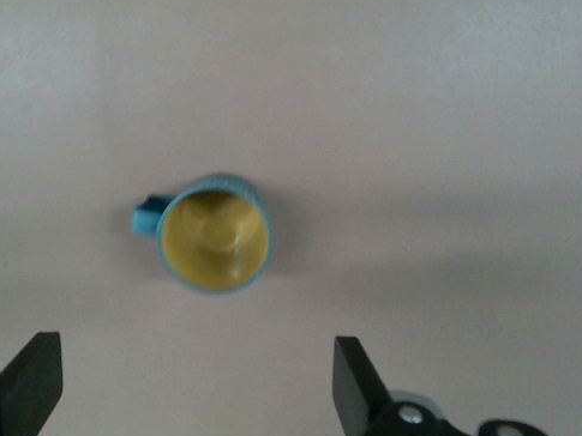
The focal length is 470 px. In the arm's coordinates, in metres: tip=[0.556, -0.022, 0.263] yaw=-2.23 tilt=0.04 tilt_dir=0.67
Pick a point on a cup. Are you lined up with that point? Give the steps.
Cup: at (211, 229)
Going straight down, the gripper lands at: (227, 211)
Gap right in the image ~ -0.015 m
Gap up in the image ~ -0.017 m
Image right, in the arm's axes = (cos(yaw), sin(yaw)) = (cos(-2.23), sin(-2.23)) = (-0.612, -0.790)
Image up, in the arm's axes = (-sin(yaw), cos(yaw)) = (0.790, -0.612)
Move = gap right * image right + gap up * image up = -0.015 * (-0.612, -0.790) + (-0.017) * (0.790, -0.612) = (-0.004, 0.022) m
Target = tip + move = (0.556, -0.022) + (-0.004, 0.022) = (0.552, 0.000) m
Distance to move = sqrt((-0.004)**2 + 0.022**2) = 0.022 m
Lined up (within 0.02 m)? 0.022 >= 0.02, so no
